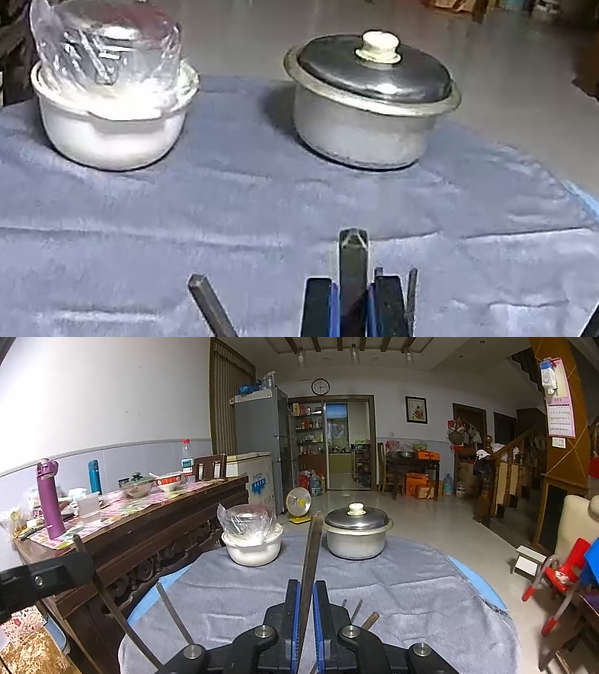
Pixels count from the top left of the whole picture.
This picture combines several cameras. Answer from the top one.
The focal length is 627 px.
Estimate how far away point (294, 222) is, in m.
0.622
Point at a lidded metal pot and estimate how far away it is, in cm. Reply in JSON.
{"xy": [368, 98], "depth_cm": 69.5}
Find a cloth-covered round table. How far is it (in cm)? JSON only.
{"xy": [99, 251], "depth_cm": 50.9}
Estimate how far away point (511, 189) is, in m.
0.786
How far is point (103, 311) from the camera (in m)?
0.448
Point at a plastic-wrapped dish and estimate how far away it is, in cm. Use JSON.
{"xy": [114, 98], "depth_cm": 57.7}
